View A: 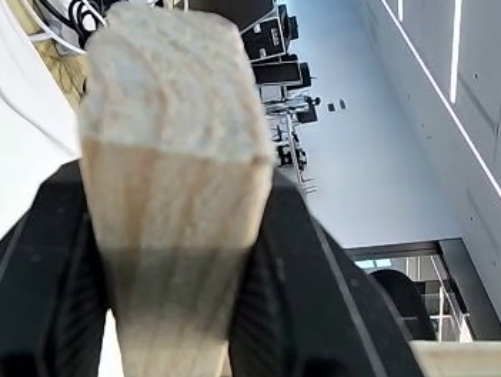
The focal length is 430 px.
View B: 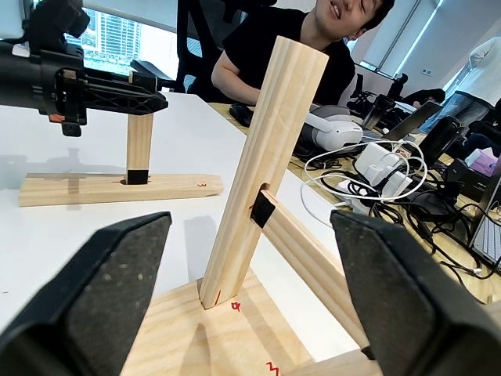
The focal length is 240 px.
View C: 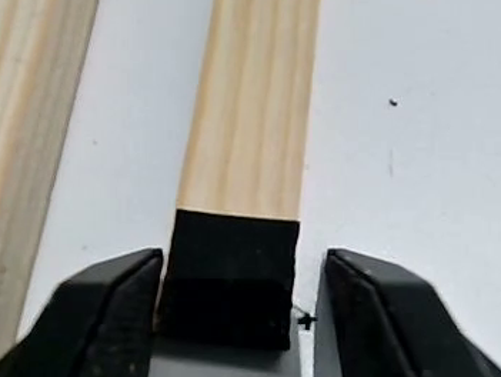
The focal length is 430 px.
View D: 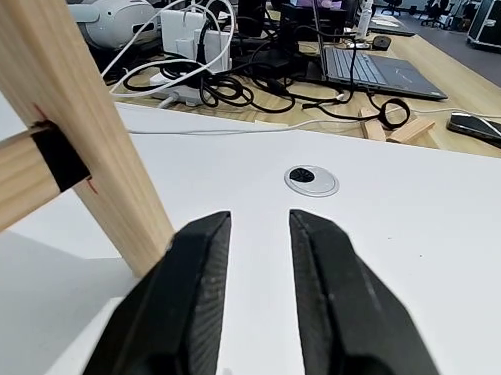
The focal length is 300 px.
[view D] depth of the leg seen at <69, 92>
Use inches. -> 4.3 in.
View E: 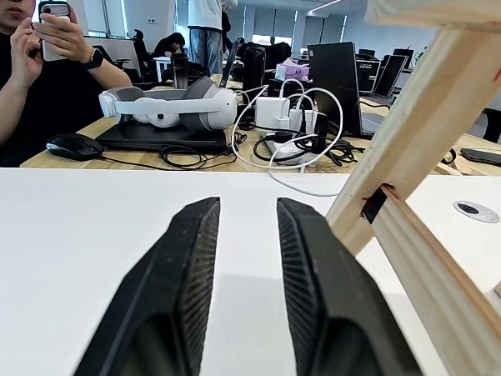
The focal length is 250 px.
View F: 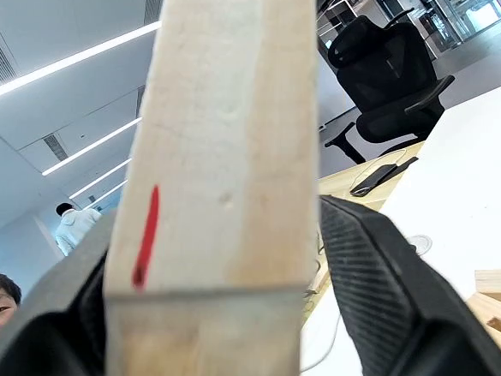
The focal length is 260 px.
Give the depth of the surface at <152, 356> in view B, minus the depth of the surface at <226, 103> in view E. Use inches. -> -15.2 in.
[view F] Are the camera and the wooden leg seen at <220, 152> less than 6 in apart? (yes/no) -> Yes.
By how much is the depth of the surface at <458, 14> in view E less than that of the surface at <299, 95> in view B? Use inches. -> 2.8 in.
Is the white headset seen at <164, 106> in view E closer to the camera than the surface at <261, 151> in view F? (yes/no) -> No.
